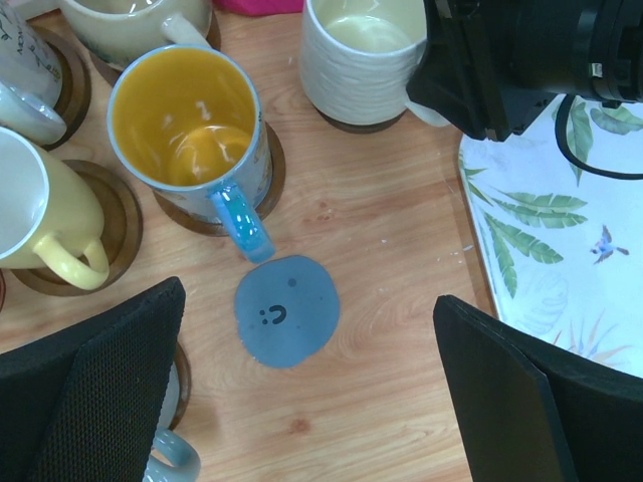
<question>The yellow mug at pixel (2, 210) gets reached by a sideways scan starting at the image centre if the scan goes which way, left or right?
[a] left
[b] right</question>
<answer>[a] left</answer>
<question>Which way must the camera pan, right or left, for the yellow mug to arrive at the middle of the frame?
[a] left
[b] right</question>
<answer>[a] left</answer>
